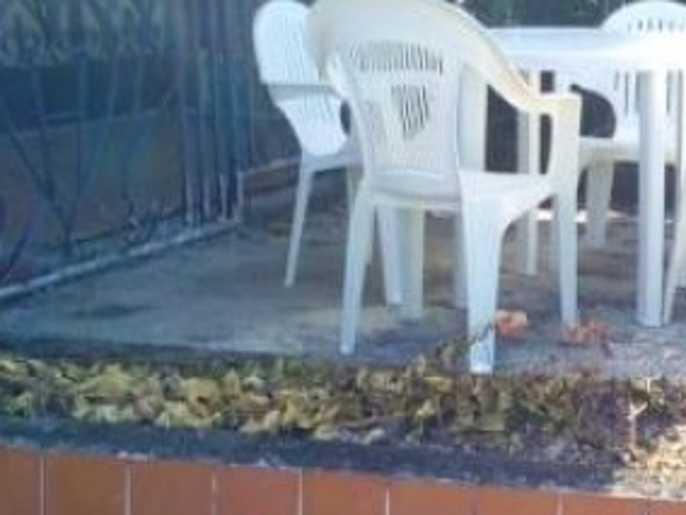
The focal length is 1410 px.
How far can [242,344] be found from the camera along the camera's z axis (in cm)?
346

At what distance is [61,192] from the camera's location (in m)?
4.47

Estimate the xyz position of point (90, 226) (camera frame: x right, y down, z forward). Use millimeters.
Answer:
(-783, -101, 4565)

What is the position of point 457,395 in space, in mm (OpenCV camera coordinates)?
(204, 245, 2517)

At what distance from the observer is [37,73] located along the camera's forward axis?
14.0ft

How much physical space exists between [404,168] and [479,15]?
2783mm

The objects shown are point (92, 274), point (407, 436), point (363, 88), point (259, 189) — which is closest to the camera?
point (407, 436)

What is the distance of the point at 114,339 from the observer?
11.3 feet

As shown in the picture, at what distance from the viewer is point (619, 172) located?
18.5 feet

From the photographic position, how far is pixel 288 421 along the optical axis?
2.43 metres

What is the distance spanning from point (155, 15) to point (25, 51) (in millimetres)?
496

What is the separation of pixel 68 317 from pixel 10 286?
28cm

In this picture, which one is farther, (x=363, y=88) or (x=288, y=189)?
(x=288, y=189)

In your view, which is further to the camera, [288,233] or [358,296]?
[288,233]

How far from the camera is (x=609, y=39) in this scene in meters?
4.03

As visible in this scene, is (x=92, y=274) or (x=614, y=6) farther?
(x=614, y=6)

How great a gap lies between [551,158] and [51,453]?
1645mm

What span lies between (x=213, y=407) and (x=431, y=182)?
3.30ft

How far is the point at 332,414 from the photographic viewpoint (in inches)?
96.9

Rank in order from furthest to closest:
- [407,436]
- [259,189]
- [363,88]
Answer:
[259,189], [363,88], [407,436]

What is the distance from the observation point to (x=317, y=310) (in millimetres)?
3837

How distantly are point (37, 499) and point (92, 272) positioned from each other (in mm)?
1959

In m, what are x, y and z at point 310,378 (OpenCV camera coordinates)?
(-0.06, 0.23, 2.72)
